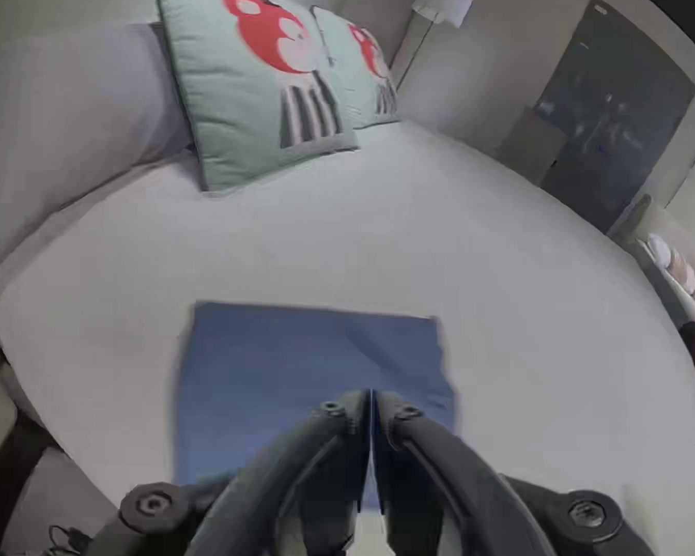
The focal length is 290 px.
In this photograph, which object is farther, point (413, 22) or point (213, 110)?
point (413, 22)

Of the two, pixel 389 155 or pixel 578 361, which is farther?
pixel 389 155

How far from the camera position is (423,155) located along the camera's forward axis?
79.3 cm

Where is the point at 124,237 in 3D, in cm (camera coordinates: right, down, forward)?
(-26.2, -4.4, 28.0)

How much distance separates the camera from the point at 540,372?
0.319m

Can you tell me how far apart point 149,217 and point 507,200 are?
2.870 ft

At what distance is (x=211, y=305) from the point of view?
26.4 centimetres

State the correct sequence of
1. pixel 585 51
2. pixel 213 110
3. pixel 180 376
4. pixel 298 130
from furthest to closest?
pixel 585 51 → pixel 298 130 → pixel 213 110 → pixel 180 376

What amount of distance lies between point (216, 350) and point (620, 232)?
3577mm

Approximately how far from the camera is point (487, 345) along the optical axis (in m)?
0.330

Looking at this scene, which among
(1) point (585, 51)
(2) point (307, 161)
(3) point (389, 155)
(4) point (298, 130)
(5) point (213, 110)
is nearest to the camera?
(5) point (213, 110)

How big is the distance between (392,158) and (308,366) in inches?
23.39

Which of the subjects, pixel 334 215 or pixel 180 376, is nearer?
pixel 180 376

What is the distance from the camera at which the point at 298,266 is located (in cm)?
33.5

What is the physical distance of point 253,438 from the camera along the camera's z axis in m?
0.193

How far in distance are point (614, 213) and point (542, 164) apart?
1599 mm

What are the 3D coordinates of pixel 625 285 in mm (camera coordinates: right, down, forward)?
(939, 35, 694)

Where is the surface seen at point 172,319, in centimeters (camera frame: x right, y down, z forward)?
(-16.2, 3.9, 24.1)

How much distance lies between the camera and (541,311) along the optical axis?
0.418 m

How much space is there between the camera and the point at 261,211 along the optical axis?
38.3cm

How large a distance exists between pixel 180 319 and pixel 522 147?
6.888 ft

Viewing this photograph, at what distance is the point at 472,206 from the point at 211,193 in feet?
1.796

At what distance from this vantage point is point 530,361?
12.98 inches
